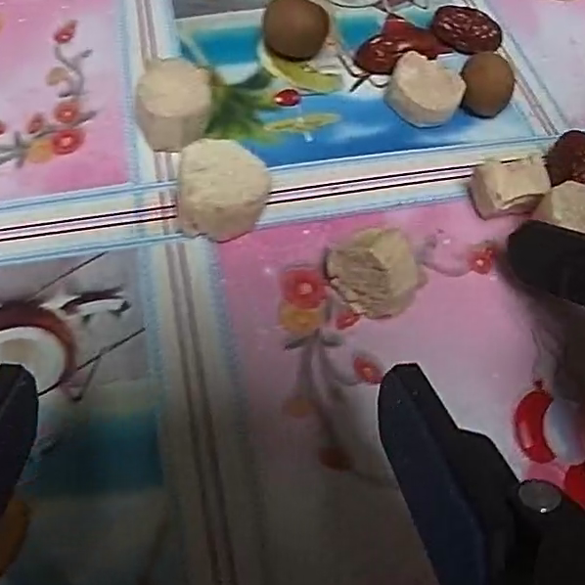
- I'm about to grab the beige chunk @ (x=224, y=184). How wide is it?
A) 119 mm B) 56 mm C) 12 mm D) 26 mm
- D
